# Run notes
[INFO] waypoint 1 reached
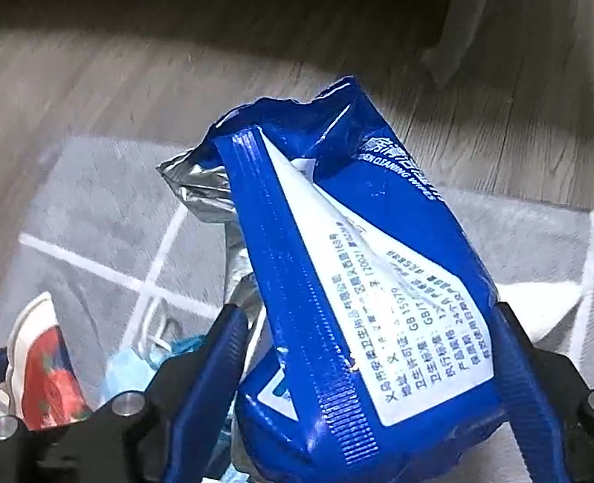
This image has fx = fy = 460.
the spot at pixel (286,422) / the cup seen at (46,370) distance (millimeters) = 117
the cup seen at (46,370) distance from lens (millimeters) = 158
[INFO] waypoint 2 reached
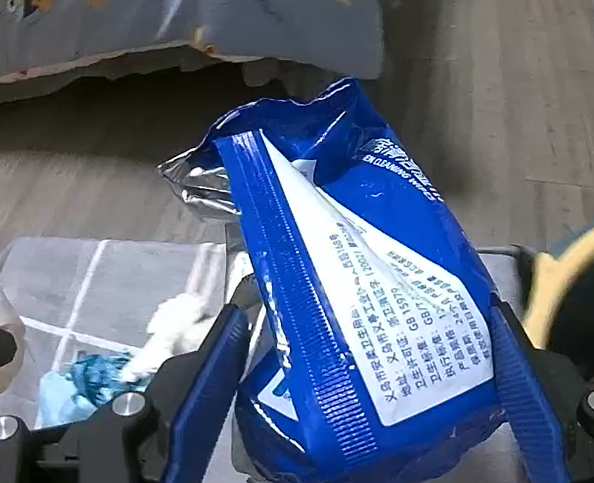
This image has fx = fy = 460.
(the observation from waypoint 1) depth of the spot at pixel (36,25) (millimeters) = 876
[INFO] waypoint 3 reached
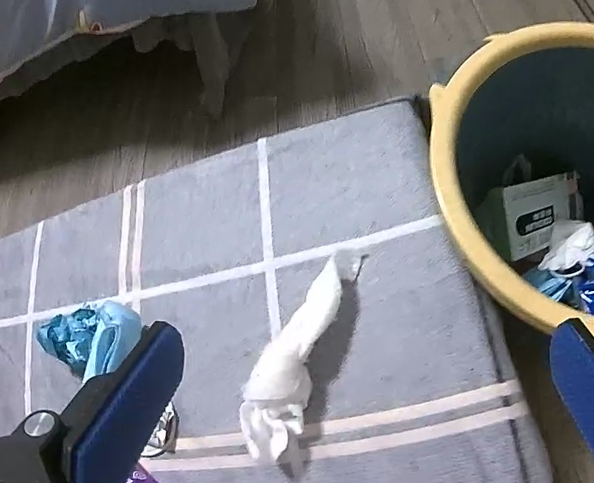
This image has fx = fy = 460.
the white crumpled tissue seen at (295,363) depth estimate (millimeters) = 282
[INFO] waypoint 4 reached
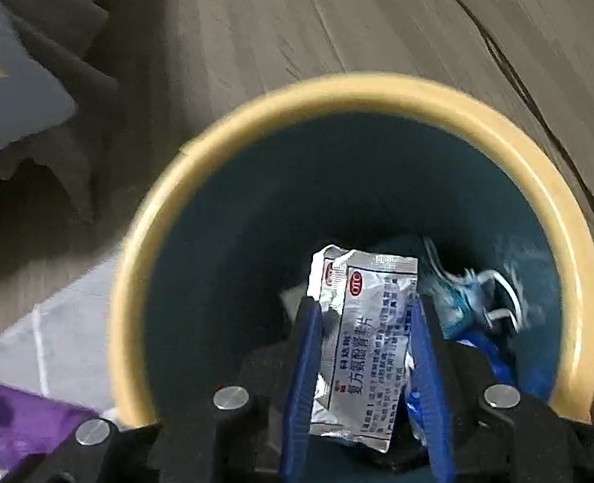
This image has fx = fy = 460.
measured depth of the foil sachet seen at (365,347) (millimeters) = 125
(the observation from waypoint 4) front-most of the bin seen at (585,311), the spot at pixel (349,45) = bin seen at (585,311)
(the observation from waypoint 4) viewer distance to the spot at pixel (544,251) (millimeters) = 194
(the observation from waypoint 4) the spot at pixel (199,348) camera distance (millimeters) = 299
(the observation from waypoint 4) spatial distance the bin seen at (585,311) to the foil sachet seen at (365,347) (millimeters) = 102
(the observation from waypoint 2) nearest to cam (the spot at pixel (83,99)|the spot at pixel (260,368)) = spot at pixel (260,368)
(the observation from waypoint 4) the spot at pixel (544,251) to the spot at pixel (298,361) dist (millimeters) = 153
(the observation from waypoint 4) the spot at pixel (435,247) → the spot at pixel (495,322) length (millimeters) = 84
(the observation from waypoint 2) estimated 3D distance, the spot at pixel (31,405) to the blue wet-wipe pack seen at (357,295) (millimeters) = 386
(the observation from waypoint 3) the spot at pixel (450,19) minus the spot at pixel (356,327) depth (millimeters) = 390
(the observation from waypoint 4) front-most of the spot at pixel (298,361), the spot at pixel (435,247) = spot at pixel (298,361)
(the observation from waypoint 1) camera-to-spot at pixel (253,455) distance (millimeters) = 108
